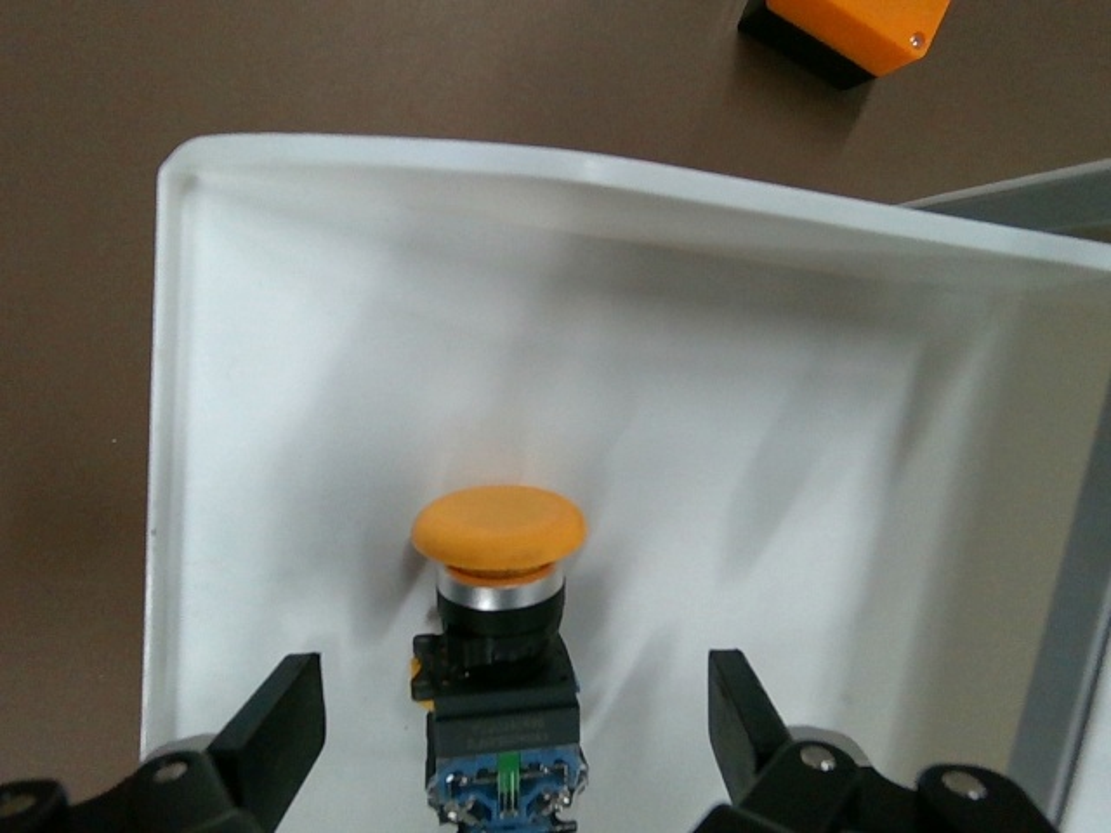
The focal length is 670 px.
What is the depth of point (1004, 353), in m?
0.15
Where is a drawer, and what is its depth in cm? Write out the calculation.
Pixel: (262, 347)
Edge pixels: (150, 479), (1075, 509)
Size in the image = sqrt((1075 - 150)^2 + (509 - 479)^2) = 925 px
Physical size ≈ 19.8 cm
Depth = focal length * physical size / size in the image = 670 * 19.8 / 925 = 14.3 cm
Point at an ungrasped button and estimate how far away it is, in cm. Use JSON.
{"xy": [499, 590], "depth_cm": 14.2}
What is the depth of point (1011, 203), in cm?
15.3
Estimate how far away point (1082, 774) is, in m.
0.14
